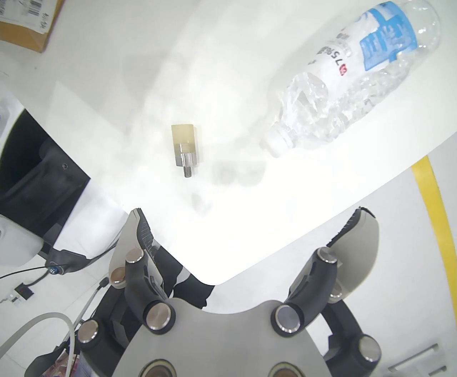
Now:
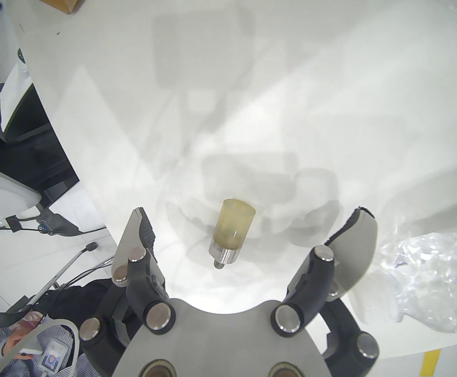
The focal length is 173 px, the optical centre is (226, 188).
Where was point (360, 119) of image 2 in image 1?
[227, 48]
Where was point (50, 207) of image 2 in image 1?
[54, 247]
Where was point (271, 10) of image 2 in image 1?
[157, 11]
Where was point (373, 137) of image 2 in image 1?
[238, 54]
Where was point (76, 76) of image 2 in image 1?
[56, 90]
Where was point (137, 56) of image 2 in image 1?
[93, 63]
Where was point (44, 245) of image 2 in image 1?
[59, 299]
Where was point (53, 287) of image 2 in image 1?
[80, 326]
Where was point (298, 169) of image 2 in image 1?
[209, 91]
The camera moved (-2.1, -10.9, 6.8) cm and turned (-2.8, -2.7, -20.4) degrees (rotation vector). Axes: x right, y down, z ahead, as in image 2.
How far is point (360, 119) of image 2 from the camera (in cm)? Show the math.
Same point in image 1: (227, 48)
Lens distortion: too large to triangulate
Depth by eye ~ 10.5 cm
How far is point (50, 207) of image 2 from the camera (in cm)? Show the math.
Same point in image 1: (54, 247)
Lens distortion: too large to triangulate
Depth by eye ~ 55.8 cm
